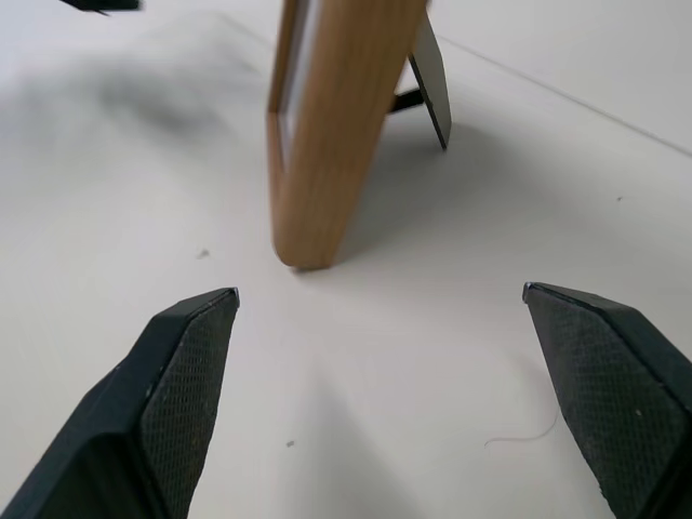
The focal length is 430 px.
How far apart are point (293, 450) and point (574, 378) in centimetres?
8.3

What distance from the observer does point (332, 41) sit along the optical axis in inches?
4.58

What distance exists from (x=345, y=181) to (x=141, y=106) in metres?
0.22

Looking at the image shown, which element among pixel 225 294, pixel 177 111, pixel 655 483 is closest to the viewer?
pixel 655 483

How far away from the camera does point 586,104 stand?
0.25 meters

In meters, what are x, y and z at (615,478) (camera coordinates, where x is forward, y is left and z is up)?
(0.068, -0.045, -0.036)

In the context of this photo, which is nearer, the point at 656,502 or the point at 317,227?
the point at 656,502

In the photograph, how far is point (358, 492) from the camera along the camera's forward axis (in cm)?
12.0

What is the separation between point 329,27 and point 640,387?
0.11 m

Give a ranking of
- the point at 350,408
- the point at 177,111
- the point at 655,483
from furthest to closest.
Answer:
the point at 177,111, the point at 350,408, the point at 655,483

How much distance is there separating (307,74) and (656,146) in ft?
0.63

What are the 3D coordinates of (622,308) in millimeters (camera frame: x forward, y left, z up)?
(76, -51, -9)

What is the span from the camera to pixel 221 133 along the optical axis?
0.845 feet

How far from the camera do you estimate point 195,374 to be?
0.242 feet

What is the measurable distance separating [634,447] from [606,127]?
215mm

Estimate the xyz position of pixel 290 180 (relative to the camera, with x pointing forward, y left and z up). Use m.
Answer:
(0.147, 0.017, 0.027)

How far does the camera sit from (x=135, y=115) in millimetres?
287

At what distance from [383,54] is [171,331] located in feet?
0.31

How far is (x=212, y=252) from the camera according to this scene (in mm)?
189

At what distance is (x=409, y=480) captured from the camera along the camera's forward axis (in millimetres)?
119

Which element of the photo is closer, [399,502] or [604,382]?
[604,382]

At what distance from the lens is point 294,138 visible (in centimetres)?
13.9

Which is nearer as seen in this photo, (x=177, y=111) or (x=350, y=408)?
(x=350, y=408)
